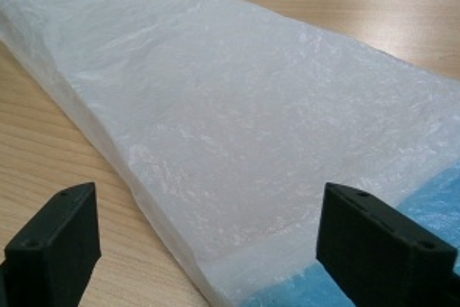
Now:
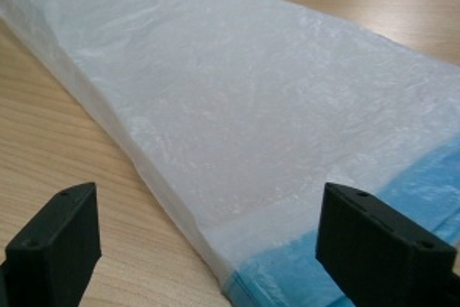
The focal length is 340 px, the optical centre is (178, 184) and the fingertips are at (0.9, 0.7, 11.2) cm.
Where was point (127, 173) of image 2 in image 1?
[125, 202]
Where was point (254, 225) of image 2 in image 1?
[255, 258]
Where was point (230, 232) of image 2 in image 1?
[230, 267]
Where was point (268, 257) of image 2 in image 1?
[270, 295]
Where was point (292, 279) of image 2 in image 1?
out of view
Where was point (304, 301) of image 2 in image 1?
out of view
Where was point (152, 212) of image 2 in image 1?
[150, 243]
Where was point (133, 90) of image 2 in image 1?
[131, 115]
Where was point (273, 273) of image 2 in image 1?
out of view
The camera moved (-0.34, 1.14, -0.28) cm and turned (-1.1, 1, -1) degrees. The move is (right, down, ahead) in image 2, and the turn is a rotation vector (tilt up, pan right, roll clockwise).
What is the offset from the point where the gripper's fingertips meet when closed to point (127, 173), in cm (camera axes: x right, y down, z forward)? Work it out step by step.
Same point in image 1: (125, 202)
Lens distortion: small
Corrected for the turn = (125, 202) rotated by (1.1, -1, 1) degrees = (119, 195)
Disparity in y = 195 - 173 = 22 px
Pixels from centre = 195 - 184 = 11 px
Depth = (focal length * move down - pixels from centre * move ahead) / disparity = (340 * 1.14 - 11 * (-0.28)) / 22 = (387.6 - (-3.08)) / 22 = 390.68 / 22 = 17.8 cm
Right of the camera = (x - centre x) * depth / focal length = (127 - 178) * 17.8 / 340 = -2.7 cm
Down from the camera = (y - centre y) * depth / focal length = (173 - 184) * 17.8 / 340 = -0.6 cm
Offset = (right, down, depth) - fingertips = (-2.7, -0.6, 17.8) - (0.9, 0.7, 11.2) = (-3.6, -1.3, 6.6) cm
Between the fingers? no
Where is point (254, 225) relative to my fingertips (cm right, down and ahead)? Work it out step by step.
Same point in image 1: (255, 258)
Lens distortion: small
Corrected for the turn = (255, 258) rotated by (1.1, -1, 1) degrees = (247, 252)
Disparity in y = 252 - 225 = 27 px
Pixels from centre = 252 - 184 = 68 px
Depth = (focal length * move down - pixels from centre * move ahead) / disparity = (340 * 1.14 - 68 * (-0.28)) / 27 = (387.6 - (-19.04)) / 27 = 406.64 / 27 = 15.1 cm
Right of the camera = (x - centre x) * depth / focal length = (254 - 178) * 15.1 / 340 = 3.4 cm
Down from the camera = (y - centre y) * depth / focal length = (225 - 184) * 15.1 / 340 = 1.8 cm
Offset = (right, down, depth) - fingertips = (3.4, 1.8, 15.1) - (0.9, 0.7, 11.2) = (2.5, 1.1, 3.9) cm
Between the fingers? no
